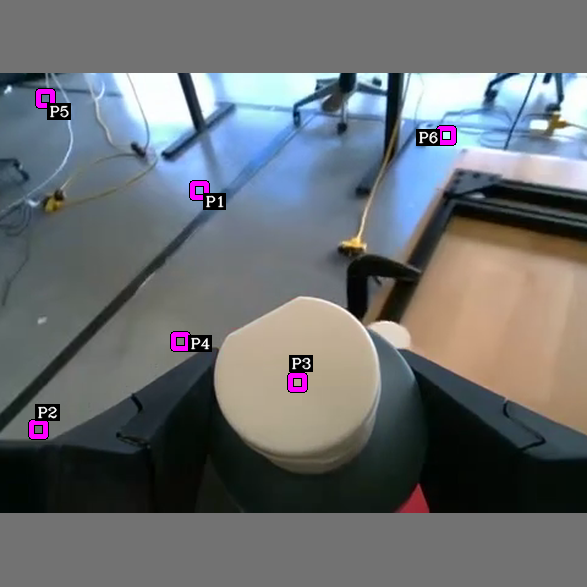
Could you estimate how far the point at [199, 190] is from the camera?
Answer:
2.2 meters
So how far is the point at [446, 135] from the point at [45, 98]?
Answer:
3.7 meters
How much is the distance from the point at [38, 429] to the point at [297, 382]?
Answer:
1.6 meters
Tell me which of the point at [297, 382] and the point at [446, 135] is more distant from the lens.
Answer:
the point at [446, 135]
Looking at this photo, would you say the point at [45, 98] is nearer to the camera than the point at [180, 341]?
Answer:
no
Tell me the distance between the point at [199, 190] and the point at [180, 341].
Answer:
1.1 meters
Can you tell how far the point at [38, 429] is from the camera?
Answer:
1.3 meters
